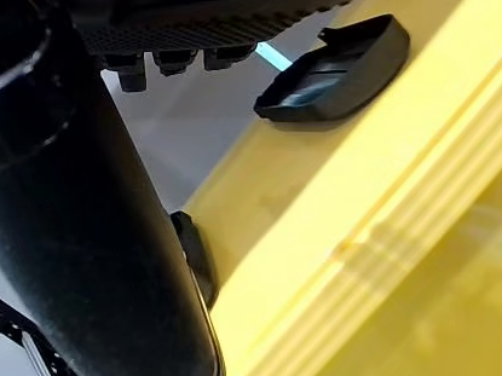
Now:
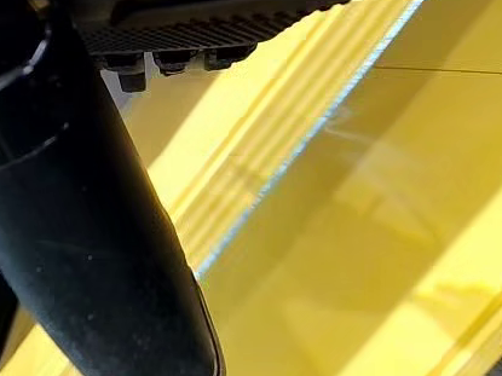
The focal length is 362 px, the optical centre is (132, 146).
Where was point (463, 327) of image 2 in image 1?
out of view
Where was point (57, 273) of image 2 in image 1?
on the gripper
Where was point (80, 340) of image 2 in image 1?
on the gripper
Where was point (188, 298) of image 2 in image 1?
on the gripper
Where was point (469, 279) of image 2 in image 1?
out of view
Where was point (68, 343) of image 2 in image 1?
on the gripper
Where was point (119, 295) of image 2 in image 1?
on the gripper
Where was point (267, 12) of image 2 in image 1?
on the gripper
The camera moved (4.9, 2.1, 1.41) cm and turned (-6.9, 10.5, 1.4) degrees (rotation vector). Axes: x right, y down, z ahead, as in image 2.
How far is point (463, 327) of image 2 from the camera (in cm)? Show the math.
In image 1: out of view, so can't triangulate
Depth ≈ 39.2 cm
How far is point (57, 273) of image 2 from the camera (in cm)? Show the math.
In image 1: it moves with the camera, so can't triangulate
Depth ≈ 7.0 cm
